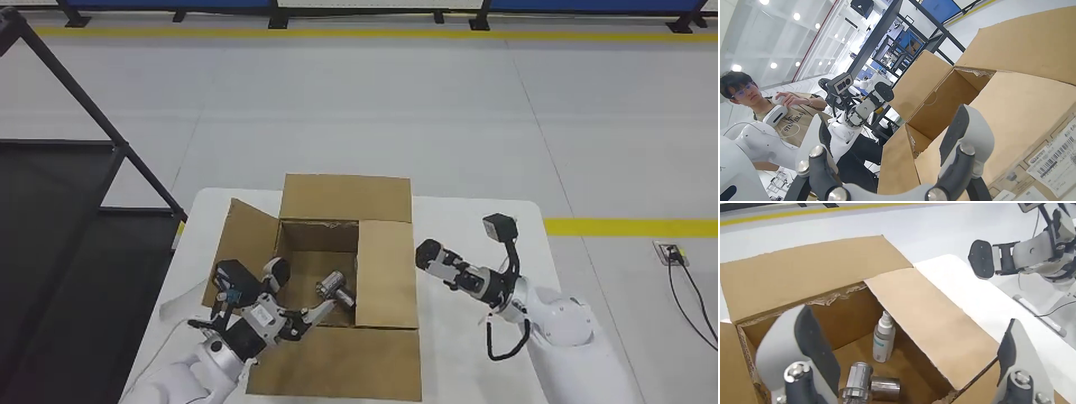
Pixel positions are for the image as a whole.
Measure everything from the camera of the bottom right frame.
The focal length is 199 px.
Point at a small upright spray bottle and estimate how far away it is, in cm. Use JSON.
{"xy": [882, 342], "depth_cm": 35.9}
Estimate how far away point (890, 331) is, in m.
0.352
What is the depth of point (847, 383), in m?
0.334
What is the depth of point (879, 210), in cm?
242.1
